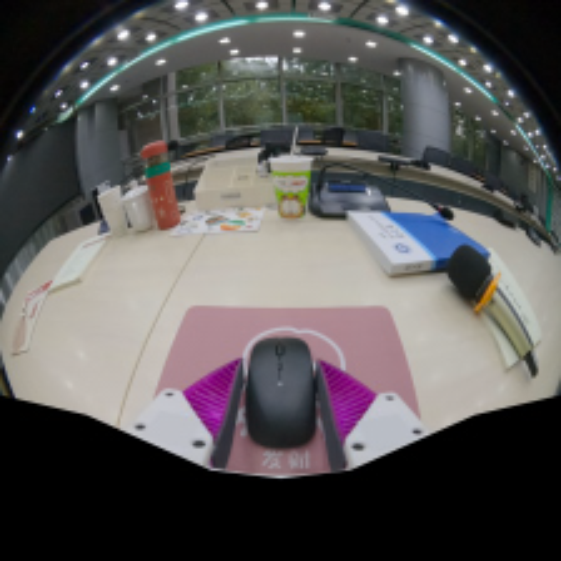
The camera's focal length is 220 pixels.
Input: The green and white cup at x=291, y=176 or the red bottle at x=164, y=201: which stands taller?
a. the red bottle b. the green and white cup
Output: a.
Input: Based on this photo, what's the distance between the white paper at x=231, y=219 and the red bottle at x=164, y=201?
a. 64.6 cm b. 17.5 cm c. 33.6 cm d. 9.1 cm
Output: b.
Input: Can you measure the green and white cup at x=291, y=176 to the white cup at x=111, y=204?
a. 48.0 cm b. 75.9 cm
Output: a.
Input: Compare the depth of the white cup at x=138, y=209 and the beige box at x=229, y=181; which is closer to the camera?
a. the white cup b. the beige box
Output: a.
